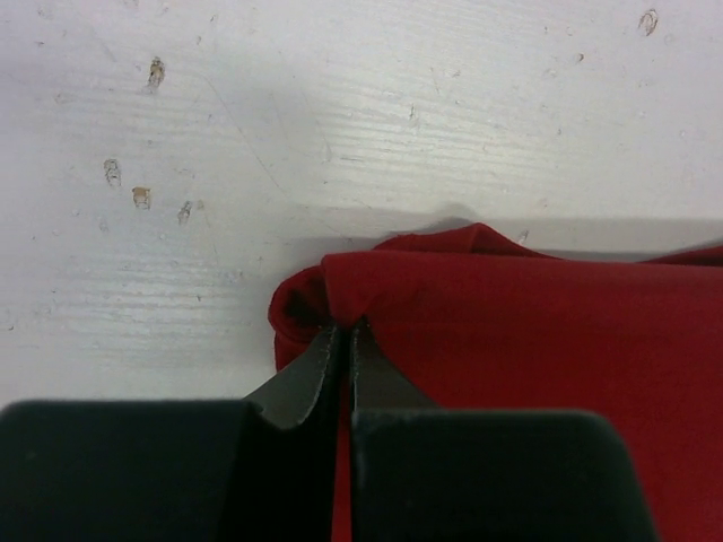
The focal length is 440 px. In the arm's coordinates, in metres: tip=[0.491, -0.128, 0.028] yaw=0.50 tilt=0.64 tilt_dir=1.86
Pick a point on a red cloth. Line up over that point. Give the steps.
Red cloth: pixel (490, 322)
Going straight down, the gripper lands at: (340, 332)
Gap right in the picture ~ 0.050 m
Gap up in the picture ~ 0.007 m
Picture right, in the arm's axes = (cos(yaw), sin(yaw)) = (cos(0.50), sin(0.50)) = (0.878, 0.479)
Picture up, in the arm's axes = (-sin(yaw), cos(yaw)) = (-0.479, 0.878)
Move = gap right * picture right + gap up * picture up = 0.050 * (0.878, 0.479) + 0.007 * (-0.479, 0.878) = (0.041, 0.030) m
Target = tip + move = (0.491, -0.128) + (0.041, 0.030) = (0.532, -0.098) m
Distance to move = sqrt(0.041**2 + 0.030**2) = 0.051 m
Lined up before moving (within 0.02 m)? 0.051 >= 0.02, so no
